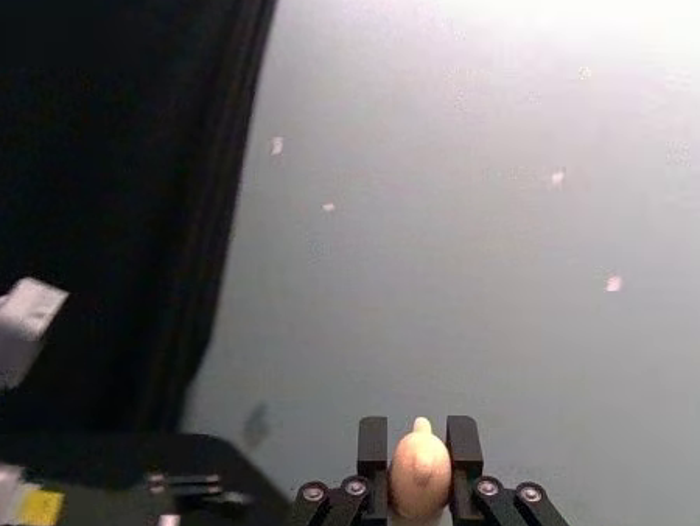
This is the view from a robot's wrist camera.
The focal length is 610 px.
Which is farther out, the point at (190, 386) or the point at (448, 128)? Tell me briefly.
The point at (190, 386).

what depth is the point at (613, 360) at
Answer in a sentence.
Its depth is about 47.3 centimetres.

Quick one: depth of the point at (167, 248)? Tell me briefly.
Approximately 101.9 centimetres.

